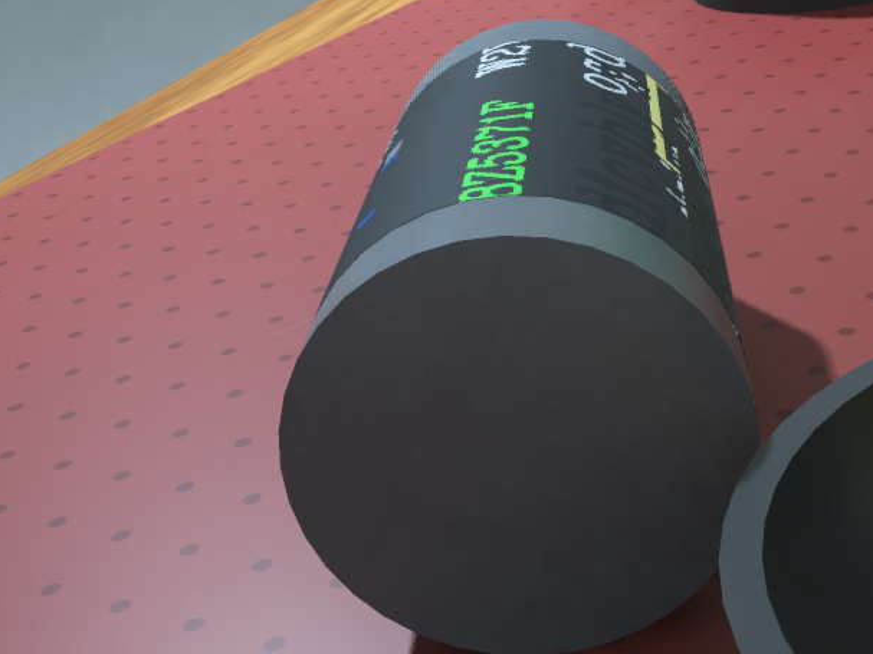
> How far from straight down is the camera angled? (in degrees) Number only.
67
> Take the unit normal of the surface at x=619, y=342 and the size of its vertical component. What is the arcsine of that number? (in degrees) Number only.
0
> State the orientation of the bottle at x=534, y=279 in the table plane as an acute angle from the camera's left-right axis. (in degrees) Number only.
84
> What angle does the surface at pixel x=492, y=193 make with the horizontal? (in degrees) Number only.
2
